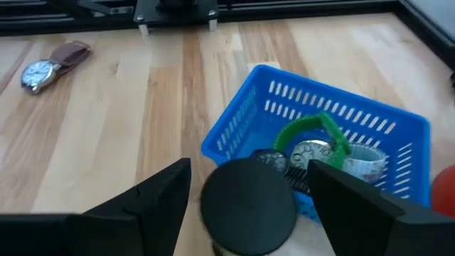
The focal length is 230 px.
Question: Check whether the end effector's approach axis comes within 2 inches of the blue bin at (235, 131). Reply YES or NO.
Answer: YES

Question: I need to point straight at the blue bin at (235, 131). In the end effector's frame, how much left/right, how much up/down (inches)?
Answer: left: 0.1 inches, down: 0.8 inches

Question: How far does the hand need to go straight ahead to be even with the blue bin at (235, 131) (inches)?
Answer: 4.1 inches

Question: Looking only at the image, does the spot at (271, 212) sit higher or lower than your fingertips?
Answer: lower

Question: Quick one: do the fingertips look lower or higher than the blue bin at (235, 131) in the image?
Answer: lower

